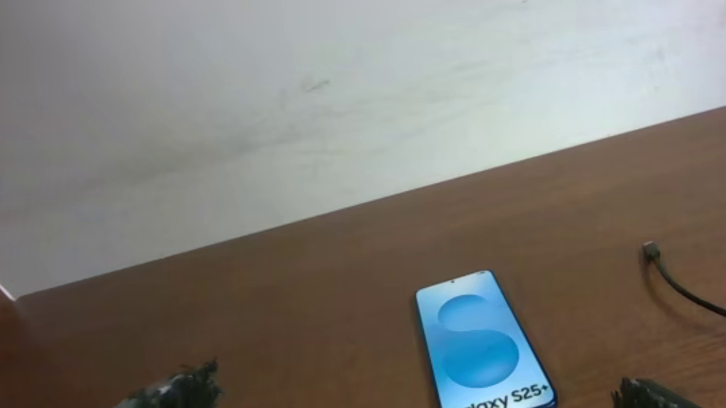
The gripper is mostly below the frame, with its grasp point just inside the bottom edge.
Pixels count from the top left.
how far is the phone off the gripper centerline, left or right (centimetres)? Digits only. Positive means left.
-4.7

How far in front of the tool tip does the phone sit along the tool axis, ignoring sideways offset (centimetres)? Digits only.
15.4

